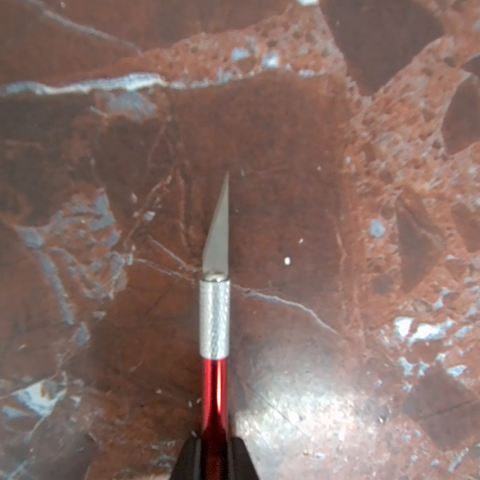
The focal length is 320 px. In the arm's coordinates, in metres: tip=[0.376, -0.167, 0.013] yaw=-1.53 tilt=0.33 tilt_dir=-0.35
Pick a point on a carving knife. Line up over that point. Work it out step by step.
Carving knife: at (214, 385)
Where the gripper would land: (213, 453)
Gap right in the image ~ 0.000 m
Gap up in the image ~ 0.022 m
Image right, in the arm's axes = (cos(yaw), sin(yaw)) = (cos(-1.53), sin(-1.53)) = (0.041, -0.999)
Image up, in the arm's axes = (-sin(yaw), cos(yaw)) = (0.999, 0.041)
Move = gap right * image right + gap up * image up = 0.000 * (0.041, -0.999) + 0.022 * (0.999, 0.041) = (0.022, 0.001) m
Goal = tip + move = (0.376, -0.167) + (0.022, 0.001) = (0.398, -0.166) m
Length of the move = sqrt(0.022**2 + 0.001**2) = 0.022 m
Already lined up (within 0.02 m)? 0.022 >= 0.02, so no
